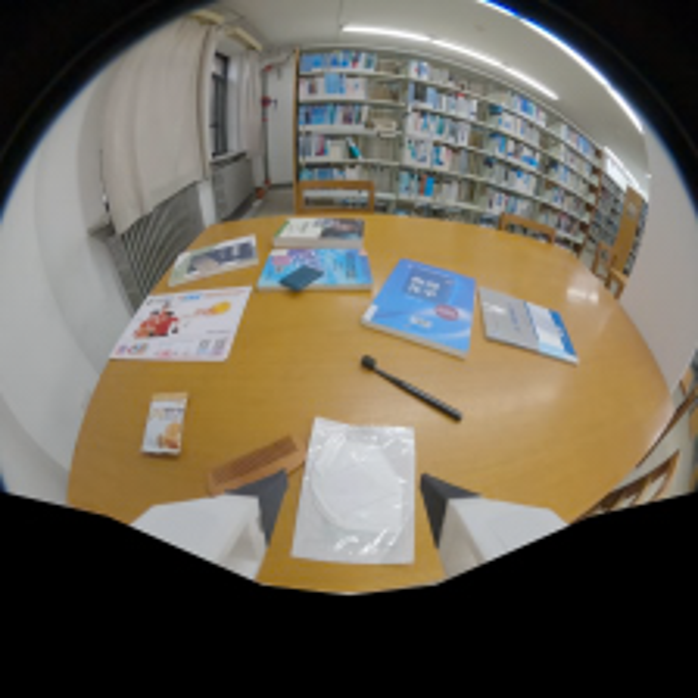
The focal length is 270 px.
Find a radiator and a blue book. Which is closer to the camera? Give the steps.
Radiator: pixel (157, 235), depth ≈ 143.2 cm
Blue book: pixel (422, 303), depth ≈ 55.1 cm
Comparison: 55.1 < 143.2
Closer to the camera: blue book
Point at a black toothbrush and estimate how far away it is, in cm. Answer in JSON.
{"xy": [409, 387], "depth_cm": 40.8}
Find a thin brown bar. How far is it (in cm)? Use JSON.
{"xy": [253, 462], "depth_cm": 32.0}
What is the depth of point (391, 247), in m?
0.761
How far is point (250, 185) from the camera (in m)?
3.526
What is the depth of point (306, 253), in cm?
68.2
